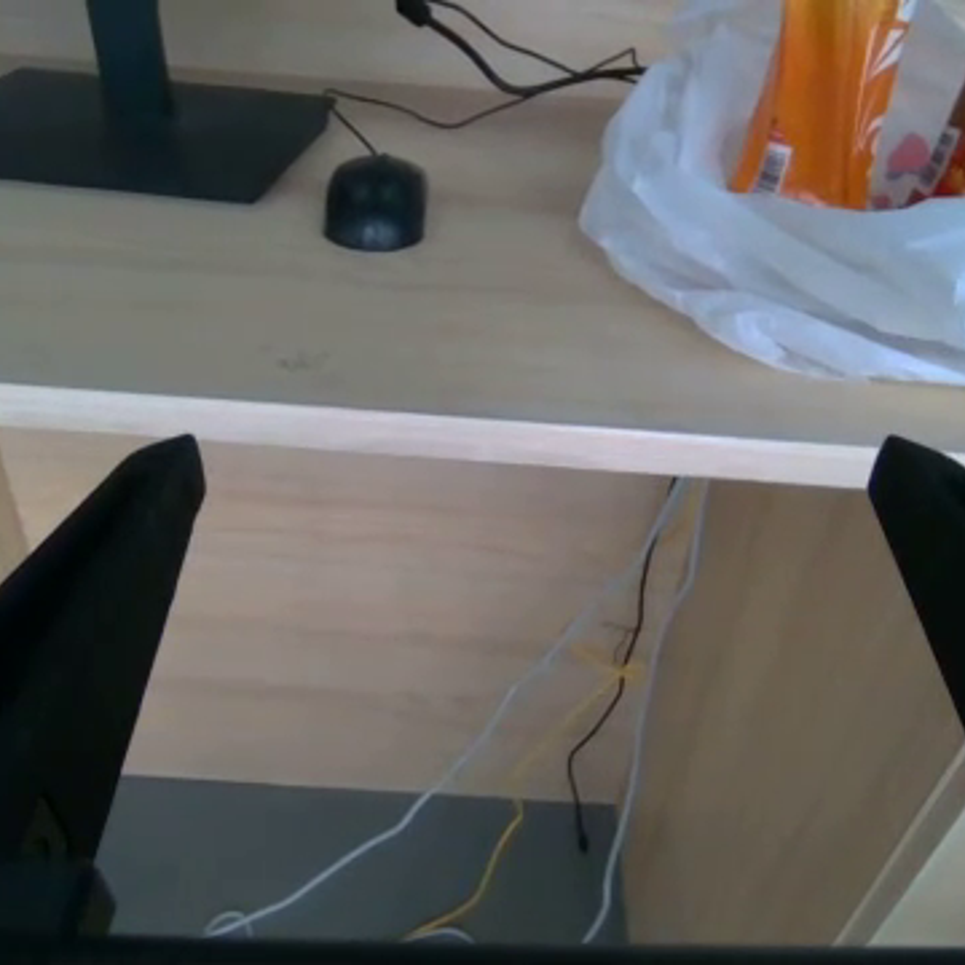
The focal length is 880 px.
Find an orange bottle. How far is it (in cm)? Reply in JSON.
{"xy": [810, 146], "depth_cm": 42.6}
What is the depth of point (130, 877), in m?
1.107
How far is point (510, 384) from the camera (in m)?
0.336
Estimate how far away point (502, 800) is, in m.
1.193
